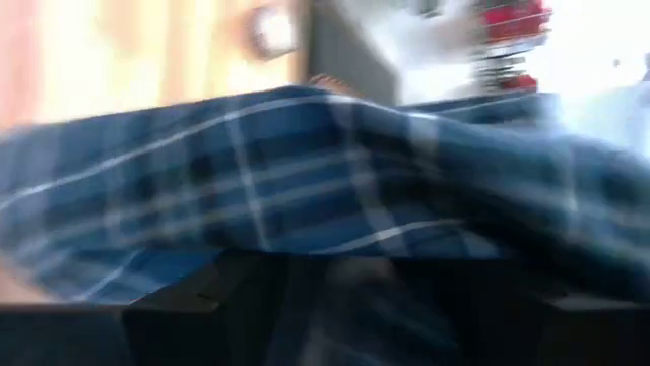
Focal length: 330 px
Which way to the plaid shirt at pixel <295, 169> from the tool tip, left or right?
left
